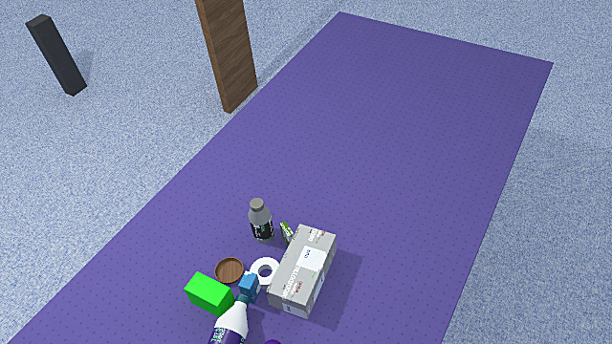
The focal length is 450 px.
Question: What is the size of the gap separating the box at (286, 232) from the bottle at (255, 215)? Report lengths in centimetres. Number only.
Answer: 1.8

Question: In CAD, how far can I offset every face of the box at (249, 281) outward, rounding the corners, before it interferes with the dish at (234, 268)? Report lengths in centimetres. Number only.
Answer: 2.8

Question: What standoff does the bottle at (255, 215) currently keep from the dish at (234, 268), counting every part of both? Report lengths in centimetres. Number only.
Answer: 6.4

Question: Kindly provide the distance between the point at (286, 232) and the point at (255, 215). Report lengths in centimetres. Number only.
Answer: 8.1

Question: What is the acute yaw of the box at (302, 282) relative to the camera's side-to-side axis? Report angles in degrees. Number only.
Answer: 68

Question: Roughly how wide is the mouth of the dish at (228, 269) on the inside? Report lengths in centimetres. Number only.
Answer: 6.1

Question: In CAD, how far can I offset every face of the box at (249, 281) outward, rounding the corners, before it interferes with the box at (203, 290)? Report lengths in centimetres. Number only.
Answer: 1.6

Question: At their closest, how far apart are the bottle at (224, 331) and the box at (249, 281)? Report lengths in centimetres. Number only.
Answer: 0.7

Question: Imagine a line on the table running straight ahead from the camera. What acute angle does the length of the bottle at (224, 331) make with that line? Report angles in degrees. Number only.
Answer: 20

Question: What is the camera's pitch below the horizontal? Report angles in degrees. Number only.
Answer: 48

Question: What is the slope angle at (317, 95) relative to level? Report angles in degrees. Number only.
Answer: 0

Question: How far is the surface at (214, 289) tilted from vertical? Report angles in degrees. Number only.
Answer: 90

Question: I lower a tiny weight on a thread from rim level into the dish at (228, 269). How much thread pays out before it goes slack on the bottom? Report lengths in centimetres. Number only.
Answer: 1.0

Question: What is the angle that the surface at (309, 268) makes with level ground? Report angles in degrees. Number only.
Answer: 0

